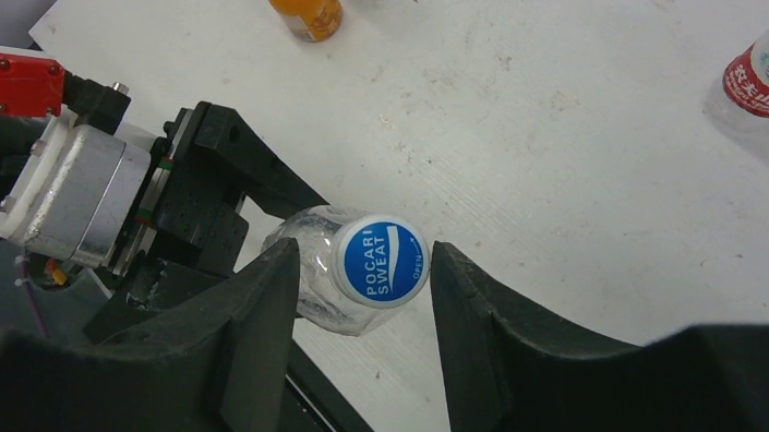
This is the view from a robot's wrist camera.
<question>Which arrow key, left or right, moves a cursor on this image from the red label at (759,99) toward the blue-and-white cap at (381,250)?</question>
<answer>left</answer>
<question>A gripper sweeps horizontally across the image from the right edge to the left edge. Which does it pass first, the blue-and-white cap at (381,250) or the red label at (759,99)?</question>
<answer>the red label</answer>
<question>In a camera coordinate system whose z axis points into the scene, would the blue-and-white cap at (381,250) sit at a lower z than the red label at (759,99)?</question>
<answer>yes</answer>
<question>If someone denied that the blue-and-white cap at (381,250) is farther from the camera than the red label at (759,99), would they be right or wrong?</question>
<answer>right</answer>
